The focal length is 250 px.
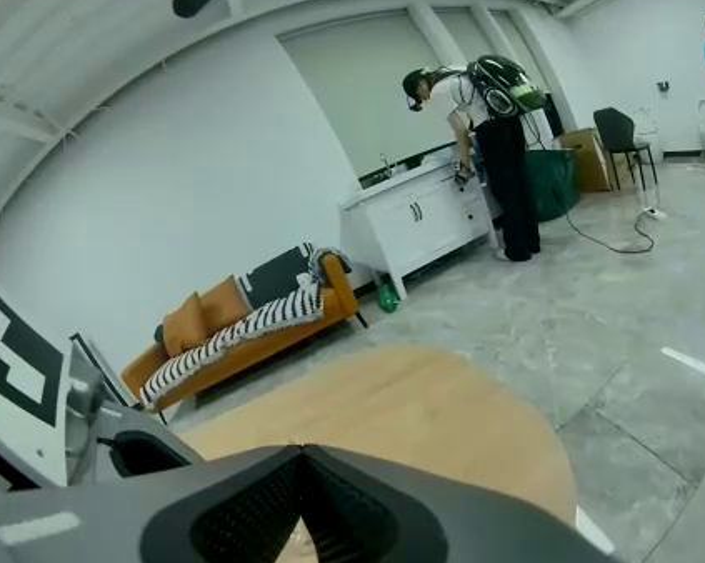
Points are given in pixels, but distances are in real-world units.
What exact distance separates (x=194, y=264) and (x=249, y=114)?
1283 mm

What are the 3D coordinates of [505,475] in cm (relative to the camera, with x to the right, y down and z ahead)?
(15.0, 16.9, 17.9)

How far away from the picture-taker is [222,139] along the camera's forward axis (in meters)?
1.719

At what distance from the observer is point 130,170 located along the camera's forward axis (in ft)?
5.020

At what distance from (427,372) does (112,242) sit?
2.458 meters

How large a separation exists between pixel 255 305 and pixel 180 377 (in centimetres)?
77.8

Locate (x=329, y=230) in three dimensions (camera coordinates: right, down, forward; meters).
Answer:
(-0.181, -0.413, 2.043)

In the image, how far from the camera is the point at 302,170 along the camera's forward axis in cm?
192.2

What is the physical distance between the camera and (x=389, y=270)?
175.6cm

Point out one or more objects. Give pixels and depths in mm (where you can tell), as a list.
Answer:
- table [434, 398]: 306 mm
- orange sofa [240, 317]

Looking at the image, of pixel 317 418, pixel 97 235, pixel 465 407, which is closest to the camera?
pixel 465 407

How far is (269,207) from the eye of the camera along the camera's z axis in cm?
189.1

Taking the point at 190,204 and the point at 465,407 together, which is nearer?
the point at 465,407

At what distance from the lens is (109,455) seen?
73 millimetres

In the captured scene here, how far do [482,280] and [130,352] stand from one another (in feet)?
9.452

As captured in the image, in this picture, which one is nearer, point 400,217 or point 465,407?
point 465,407

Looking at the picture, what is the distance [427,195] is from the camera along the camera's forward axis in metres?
1.710

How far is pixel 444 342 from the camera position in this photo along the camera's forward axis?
112.1 cm
